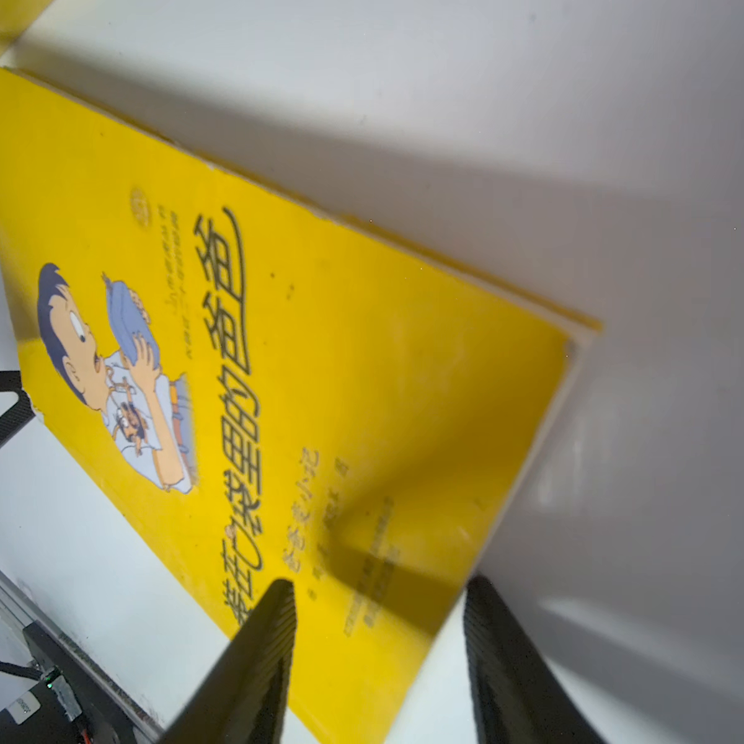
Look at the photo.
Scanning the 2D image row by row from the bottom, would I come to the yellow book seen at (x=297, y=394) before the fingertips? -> No.
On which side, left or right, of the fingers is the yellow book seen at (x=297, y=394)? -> Should be left.
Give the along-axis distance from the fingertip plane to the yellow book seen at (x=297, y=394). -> It's 17 millimeters.
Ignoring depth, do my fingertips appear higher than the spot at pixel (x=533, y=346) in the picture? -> No.
